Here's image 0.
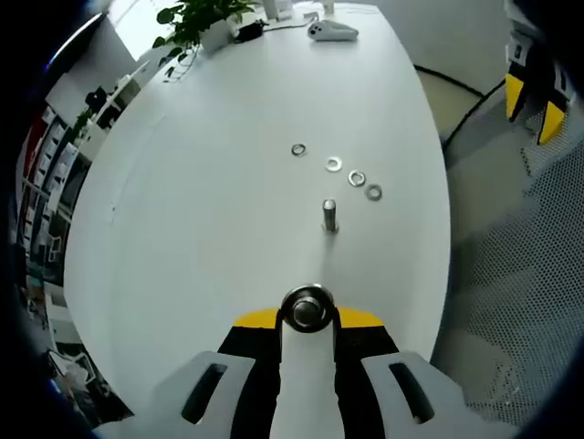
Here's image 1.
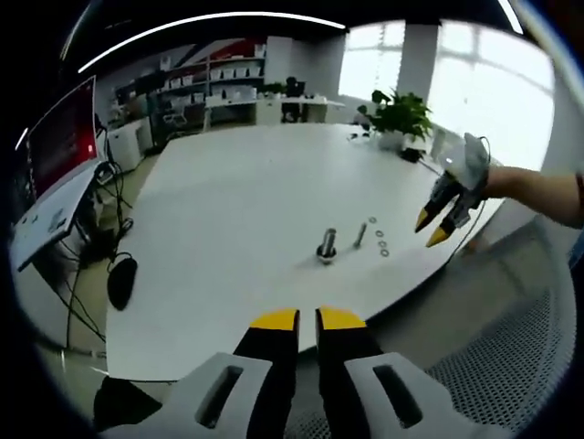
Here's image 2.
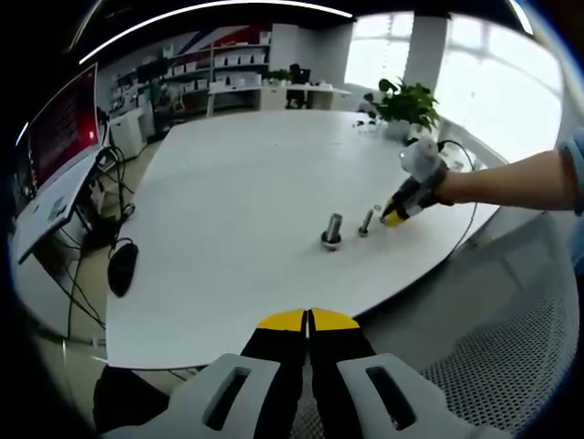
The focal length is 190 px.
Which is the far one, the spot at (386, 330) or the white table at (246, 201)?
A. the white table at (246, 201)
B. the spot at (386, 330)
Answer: A
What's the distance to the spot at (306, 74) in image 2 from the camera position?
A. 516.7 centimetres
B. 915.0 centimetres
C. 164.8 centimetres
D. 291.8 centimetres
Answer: D
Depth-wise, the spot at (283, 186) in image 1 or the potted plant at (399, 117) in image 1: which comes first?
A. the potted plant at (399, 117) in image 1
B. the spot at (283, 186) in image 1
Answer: B
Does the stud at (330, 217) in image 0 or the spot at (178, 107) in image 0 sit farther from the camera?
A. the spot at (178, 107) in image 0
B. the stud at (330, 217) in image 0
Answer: A
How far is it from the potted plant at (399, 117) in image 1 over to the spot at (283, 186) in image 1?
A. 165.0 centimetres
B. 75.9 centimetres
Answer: B
